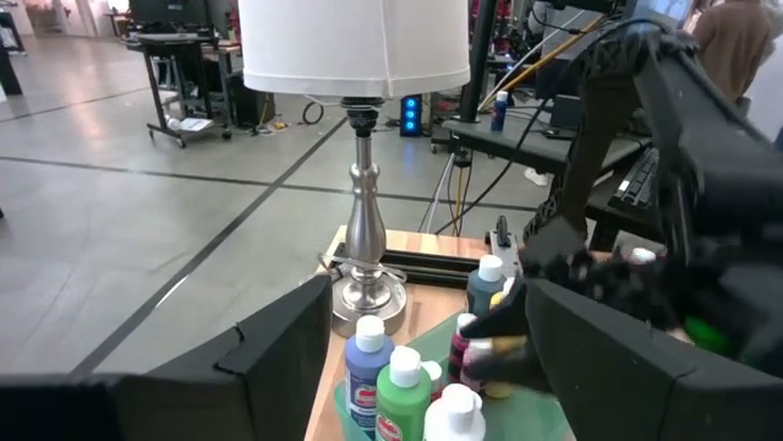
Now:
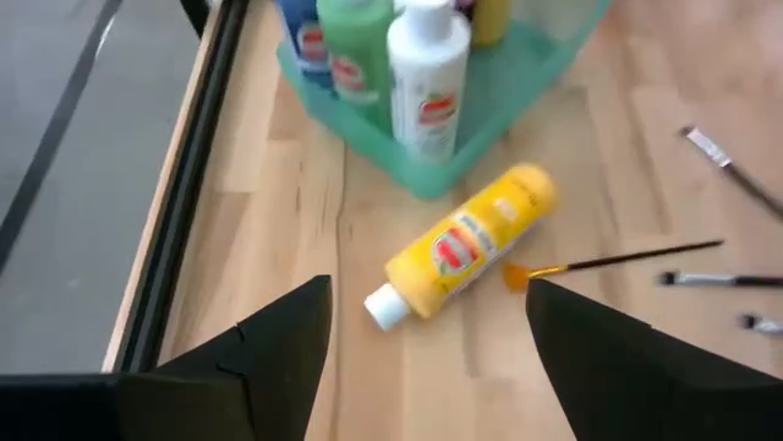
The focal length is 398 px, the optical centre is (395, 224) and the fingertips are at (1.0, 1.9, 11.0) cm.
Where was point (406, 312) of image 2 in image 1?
out of view
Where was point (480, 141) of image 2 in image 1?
out of view
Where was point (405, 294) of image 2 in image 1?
out of view
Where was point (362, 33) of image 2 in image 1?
[406, 409]
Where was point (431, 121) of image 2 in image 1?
out of view
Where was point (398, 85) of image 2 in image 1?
out of view
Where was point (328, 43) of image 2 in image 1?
[379, 406]
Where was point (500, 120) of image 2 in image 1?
out of view
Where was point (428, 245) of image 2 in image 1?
out of view
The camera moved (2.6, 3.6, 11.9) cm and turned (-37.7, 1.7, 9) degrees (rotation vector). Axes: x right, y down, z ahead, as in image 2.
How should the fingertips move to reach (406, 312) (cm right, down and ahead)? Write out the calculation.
In image 1: out of view, so can't triangulate
Depth ≈ 28.7 cm
Right of the camera = (x - centre x) × depth / focal length = (406 - 395) × 28.7 / 398 = 0.8 cm
Down from the camera = (y - centre y) × depth / focal length = (312 - 224) × 28.7 / 398 = 6.3 cm
From the fingertips = (right, down, depth) - fingertips = (0.8, 6.3, 28.7) - (1.0, 1.9, 11.0) = (-0.2, 4.4, 17.7) cm
Between the fingers? no
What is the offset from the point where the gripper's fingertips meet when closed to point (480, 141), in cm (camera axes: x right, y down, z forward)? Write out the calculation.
In image 1: out of view, so can't triangulate
Depth ≈ 31.9 cm
Right of the camera = (x - centre x) × depth / focal length = (480 - 395) × 31.9 / 398 = 6.8 cm
Down from the camera = (y - centre y) × depth / focal length = (141 - 224) × 31.9 / 398 = -6.7 cm
From the fingertips = (right, down, depth) - fingertips = (6.8, -6.7, 31.9) - (1.0, 1.9, 11.0) = (5.8, -8.6, 20.9) cm
Between the fingers? no
